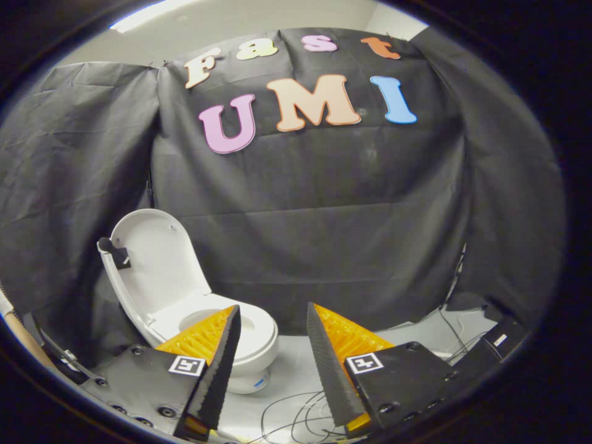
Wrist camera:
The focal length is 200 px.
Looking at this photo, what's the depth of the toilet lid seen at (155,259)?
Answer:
~0.552 m
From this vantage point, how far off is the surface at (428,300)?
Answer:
~0.750 m
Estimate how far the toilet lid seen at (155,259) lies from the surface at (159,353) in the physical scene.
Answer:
~0.654 m
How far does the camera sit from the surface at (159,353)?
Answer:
~0.053 m
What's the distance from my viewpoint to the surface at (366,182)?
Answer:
~0.741 m
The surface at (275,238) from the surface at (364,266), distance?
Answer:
~0.396 m
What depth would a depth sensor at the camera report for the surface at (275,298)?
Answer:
~0.866 m
